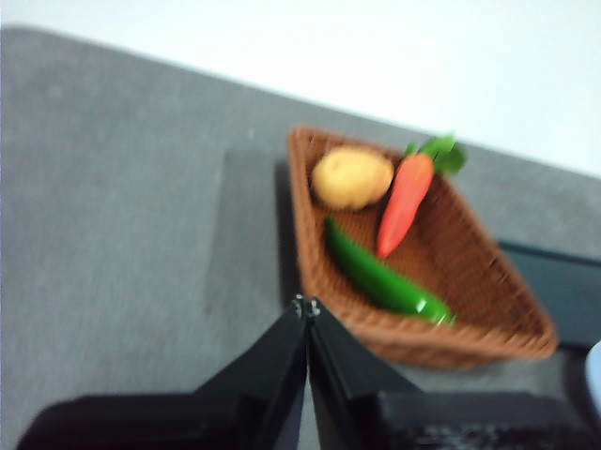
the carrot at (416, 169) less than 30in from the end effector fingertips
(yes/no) yes
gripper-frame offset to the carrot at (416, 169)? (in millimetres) Shift 122mm right, 37mm down and 355mm forward.
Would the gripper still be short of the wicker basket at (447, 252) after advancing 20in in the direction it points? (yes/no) no
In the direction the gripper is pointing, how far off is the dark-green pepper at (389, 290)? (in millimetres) That'd be 184mm.
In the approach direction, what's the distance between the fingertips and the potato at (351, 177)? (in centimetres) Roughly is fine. 31cm in the pointing direction.
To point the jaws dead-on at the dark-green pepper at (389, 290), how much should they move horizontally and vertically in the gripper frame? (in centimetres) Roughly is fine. The gripper should go 6cm right and 10cm down.
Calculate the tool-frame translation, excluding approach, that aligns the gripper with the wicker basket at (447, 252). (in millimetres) You'd move 141mm right and 105mm down.
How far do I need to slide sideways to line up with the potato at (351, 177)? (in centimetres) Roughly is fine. Probably 5cm right.
